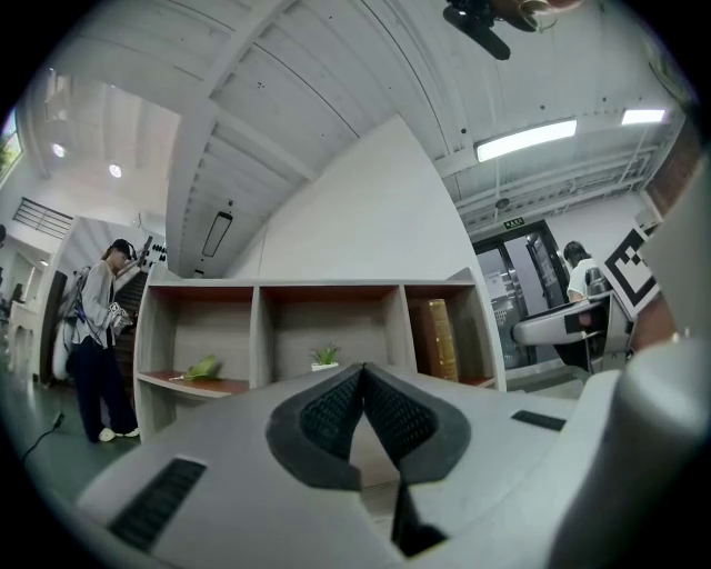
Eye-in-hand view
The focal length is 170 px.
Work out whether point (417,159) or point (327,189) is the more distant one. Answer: That would be point (327,189).
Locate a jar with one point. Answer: This photo doesn't show any jar.
